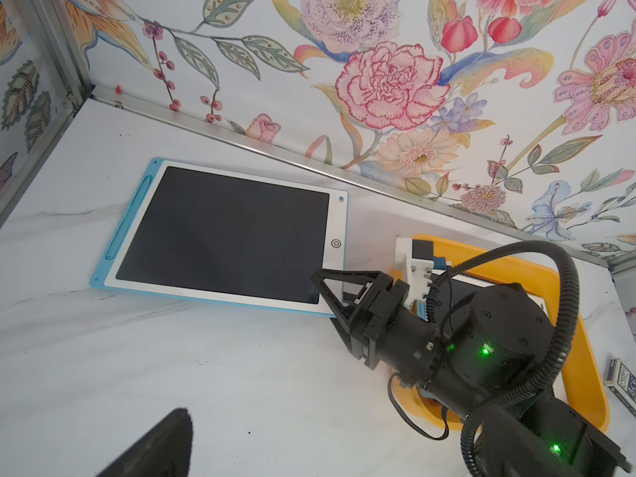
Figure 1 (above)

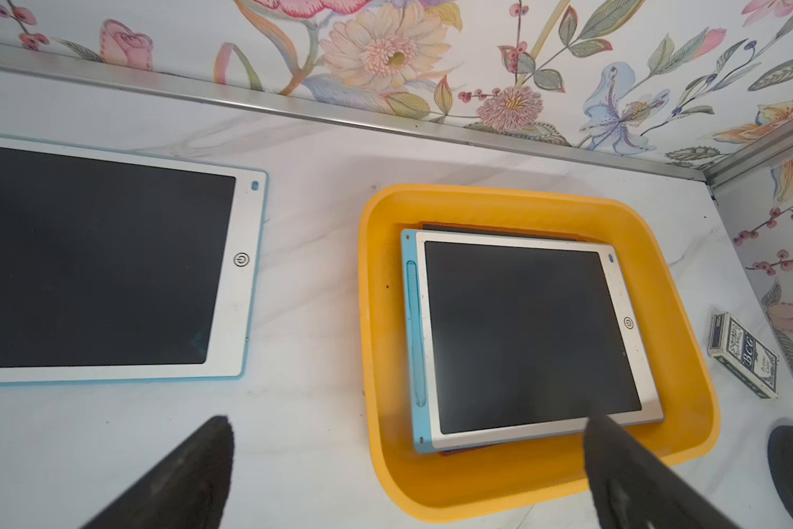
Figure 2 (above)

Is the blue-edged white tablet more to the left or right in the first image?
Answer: left
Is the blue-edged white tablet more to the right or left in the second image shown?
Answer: right
